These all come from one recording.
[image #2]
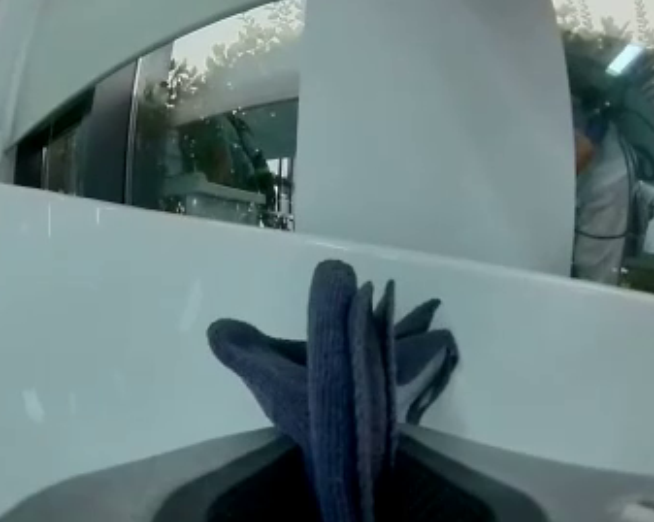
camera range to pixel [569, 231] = 158 mm.
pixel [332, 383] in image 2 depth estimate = 79 mm.
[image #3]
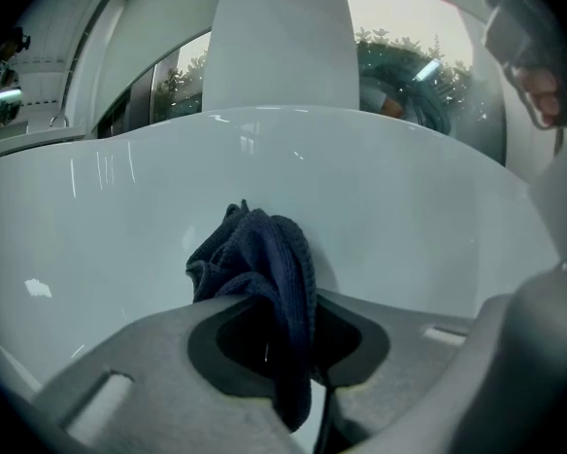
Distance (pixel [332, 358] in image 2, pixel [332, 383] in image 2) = 7 mm.
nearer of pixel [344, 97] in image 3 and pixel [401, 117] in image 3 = Pixel [344, 97] in image 3.
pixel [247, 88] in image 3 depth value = 133 mm.
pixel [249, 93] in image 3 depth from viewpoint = 135 mm.
